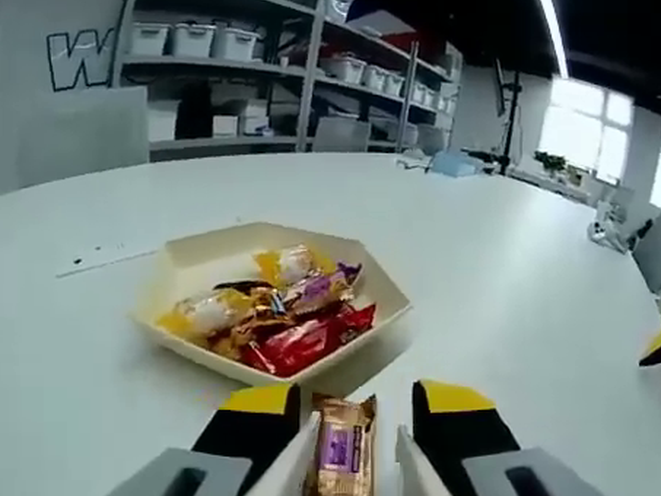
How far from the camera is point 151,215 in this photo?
0.407 metres

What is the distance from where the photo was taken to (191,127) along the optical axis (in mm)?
2038

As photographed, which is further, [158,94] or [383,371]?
[158,94]

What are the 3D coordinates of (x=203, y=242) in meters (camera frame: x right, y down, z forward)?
(-0.123, -0.005, 0.281)

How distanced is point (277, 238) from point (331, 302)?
0.143 m

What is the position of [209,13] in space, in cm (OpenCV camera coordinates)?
(-103.8, -190.2, 184.1)

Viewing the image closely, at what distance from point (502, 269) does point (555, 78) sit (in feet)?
19.004

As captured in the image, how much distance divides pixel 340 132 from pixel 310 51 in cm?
72.3

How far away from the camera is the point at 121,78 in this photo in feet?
5.135

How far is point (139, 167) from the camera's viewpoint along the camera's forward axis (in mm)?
737

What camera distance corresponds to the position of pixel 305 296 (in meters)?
0.203

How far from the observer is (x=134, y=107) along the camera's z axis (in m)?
0.741

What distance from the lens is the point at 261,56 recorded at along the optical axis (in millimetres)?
2416

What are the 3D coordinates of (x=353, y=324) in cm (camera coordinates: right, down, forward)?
(1.4, 4.6, 18.2)

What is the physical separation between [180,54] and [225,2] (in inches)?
23.75

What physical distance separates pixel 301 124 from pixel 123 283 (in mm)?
2277

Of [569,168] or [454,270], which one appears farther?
[569,168]

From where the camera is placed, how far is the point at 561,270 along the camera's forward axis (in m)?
0.383

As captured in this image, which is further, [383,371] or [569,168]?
[569,168]

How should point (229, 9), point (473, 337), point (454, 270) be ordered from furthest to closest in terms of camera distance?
point (229, 9) > point (454, 270) > point (473, 337)

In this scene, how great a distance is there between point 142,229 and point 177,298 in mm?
189

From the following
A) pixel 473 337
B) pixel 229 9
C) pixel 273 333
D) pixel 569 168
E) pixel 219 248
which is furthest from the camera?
pixel 569 168

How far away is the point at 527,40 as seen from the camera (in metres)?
3.144
